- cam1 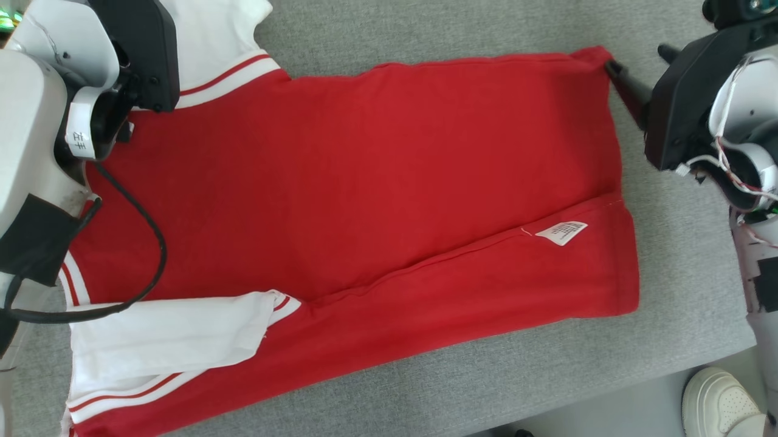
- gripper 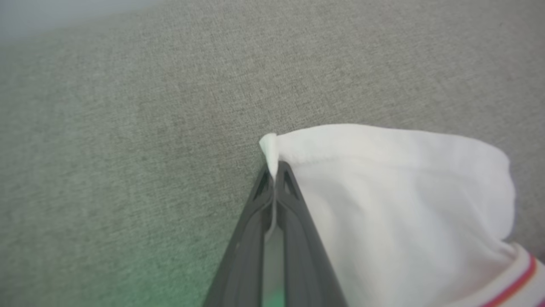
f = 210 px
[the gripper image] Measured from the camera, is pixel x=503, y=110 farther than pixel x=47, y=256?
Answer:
yes
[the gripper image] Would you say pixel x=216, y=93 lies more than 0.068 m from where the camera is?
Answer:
yes
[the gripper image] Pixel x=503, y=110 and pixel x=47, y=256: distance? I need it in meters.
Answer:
approximately 0.226 m
